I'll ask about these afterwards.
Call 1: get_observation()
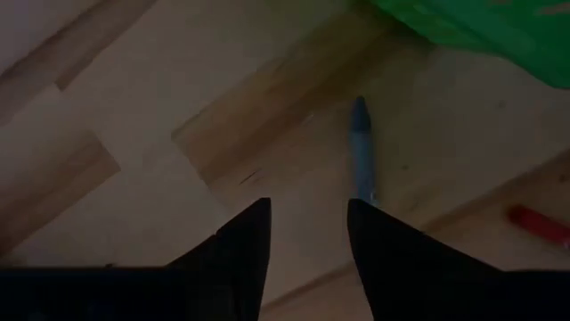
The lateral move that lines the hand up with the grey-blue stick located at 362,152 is 2.0 centimeters right.
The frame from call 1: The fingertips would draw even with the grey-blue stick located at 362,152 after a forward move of 1.5 centimeters.
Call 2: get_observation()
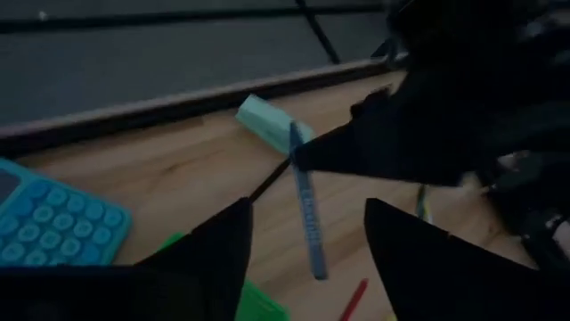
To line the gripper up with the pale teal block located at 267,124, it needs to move 4.0 centimeters left.
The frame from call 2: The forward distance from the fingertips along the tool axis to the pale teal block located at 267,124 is 31.5 centimeters.
